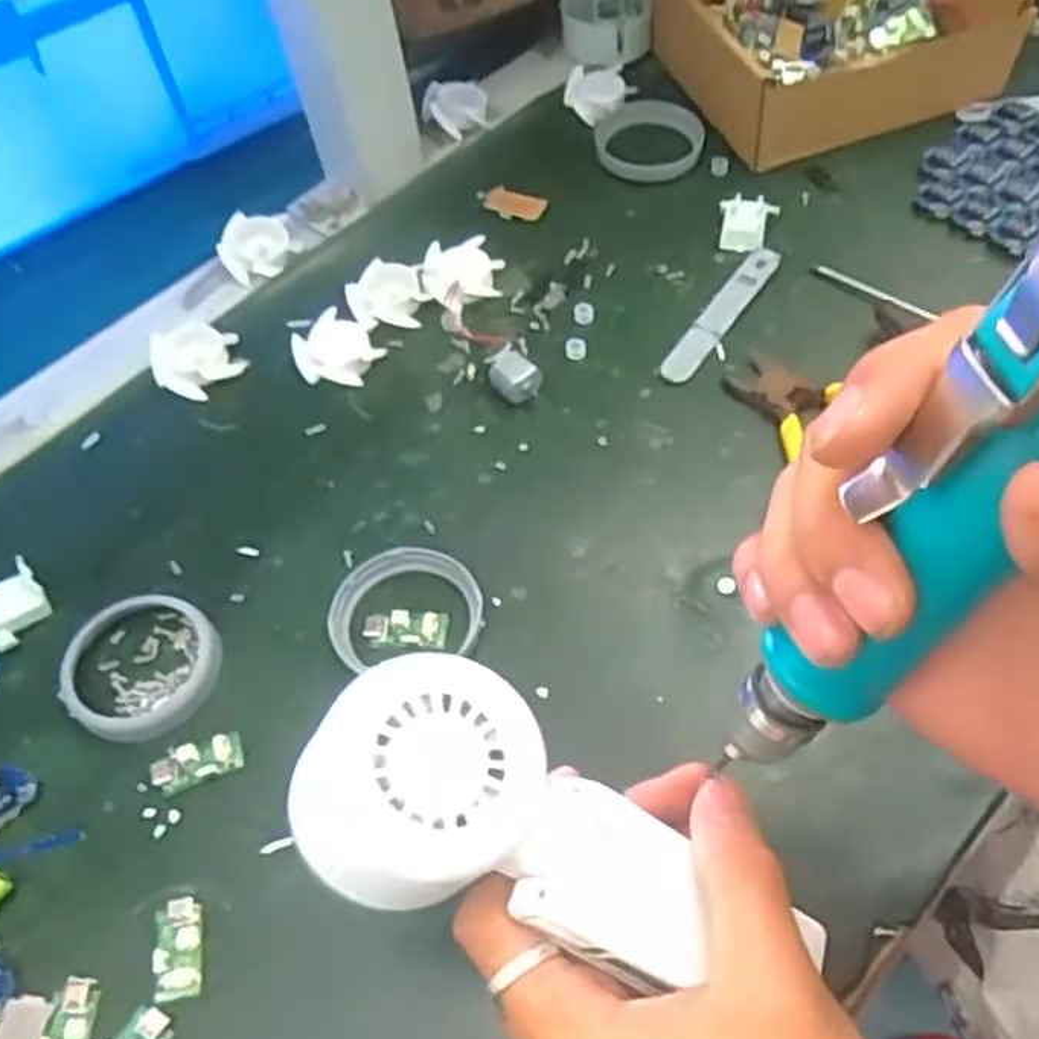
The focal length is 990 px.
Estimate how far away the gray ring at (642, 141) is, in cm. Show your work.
Edge pixels: (593, 140), (706, 140)
Actual span ≈ 6.3 cm
Apparent span = 706 - 593 = 113 px
Depth = focal length × actual span / apparent span = 990 × 6.3 / 113 = 55.2 cm
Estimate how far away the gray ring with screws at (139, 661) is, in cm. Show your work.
Edge pixels: (58, 669), (220, 669)
Actual span ≈ 6.3 cm
Apparent span = 220 - 58 = 162 px
Depth = focal length × actual span / apparent span = 990 × 6.3 / 162 = 38.5 cm
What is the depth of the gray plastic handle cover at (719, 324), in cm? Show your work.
Edge pixels: (774, 251), (670, 384)
Actual span ≈ 8.2 cm
Apparent span = √((774 - 670)² + (384 - 251)²) = 169 px
Depth = focal length × actual span / apparent span = 990 × 8.2 / 169 = 48.0 cm
